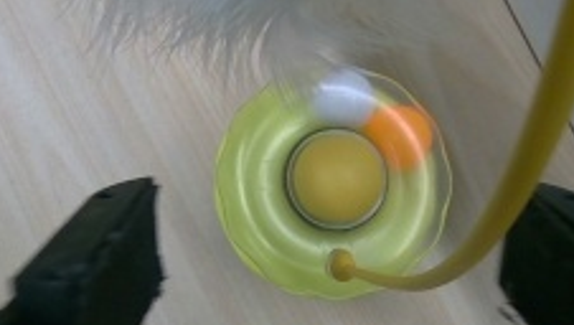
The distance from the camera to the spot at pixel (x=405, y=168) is 7.6 inches.
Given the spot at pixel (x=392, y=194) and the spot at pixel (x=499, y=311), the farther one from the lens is the spot at pixel (x=499, y=311).
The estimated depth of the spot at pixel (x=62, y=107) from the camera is 9.7 inches.
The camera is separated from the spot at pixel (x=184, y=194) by 9.7 inches.
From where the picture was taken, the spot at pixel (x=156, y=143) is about 9.7 inches away.
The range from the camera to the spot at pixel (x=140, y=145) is 9.7 inches.
